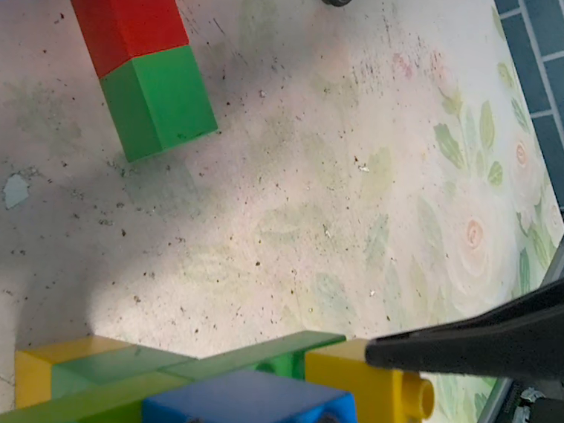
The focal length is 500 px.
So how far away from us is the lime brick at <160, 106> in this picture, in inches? Approximately 8.2 in.
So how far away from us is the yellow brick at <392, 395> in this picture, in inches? Approximately 5.1 in.
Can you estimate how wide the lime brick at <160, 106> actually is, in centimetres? 4.3 cm wide.
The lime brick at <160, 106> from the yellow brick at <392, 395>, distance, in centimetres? 13.3 cm
